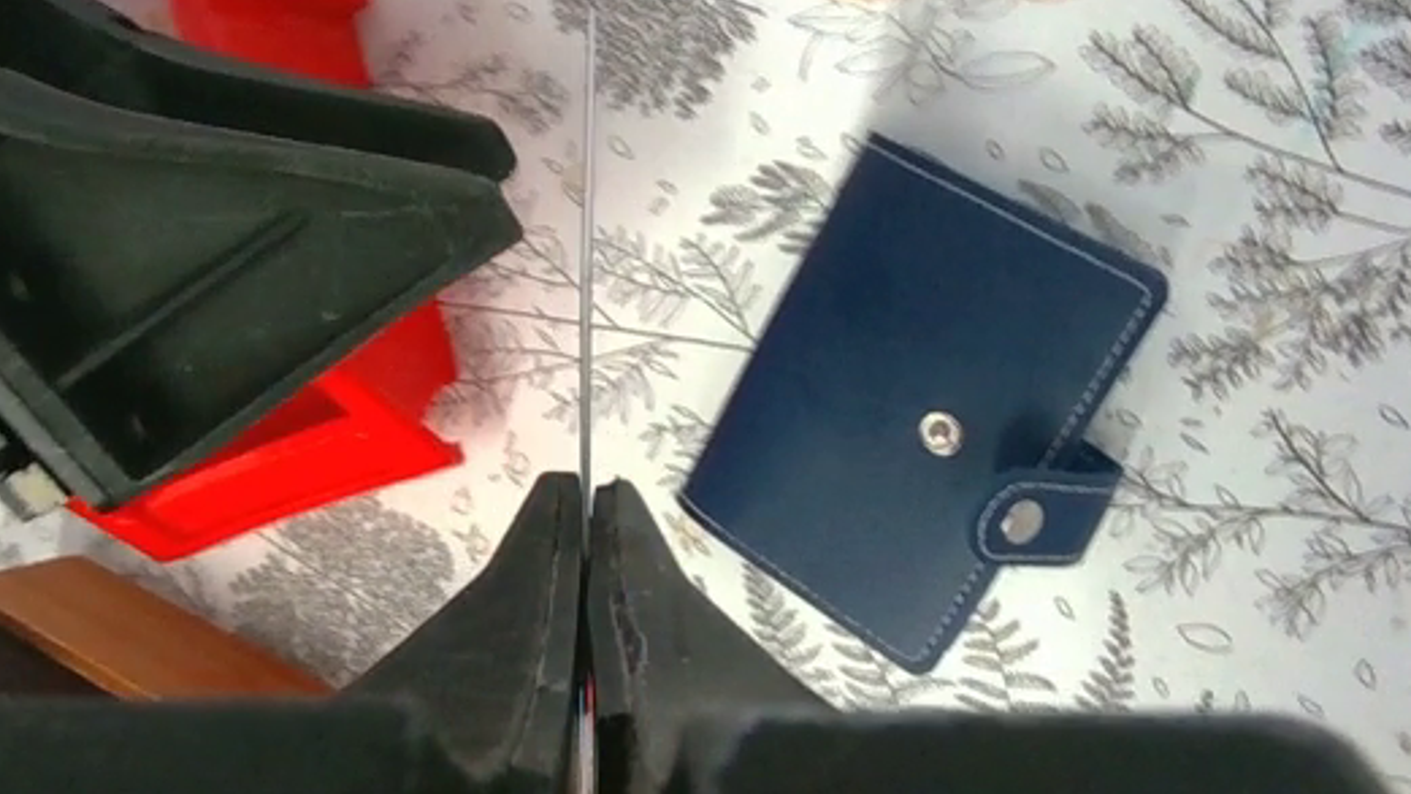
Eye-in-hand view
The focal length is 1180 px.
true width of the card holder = 84 millimeters.
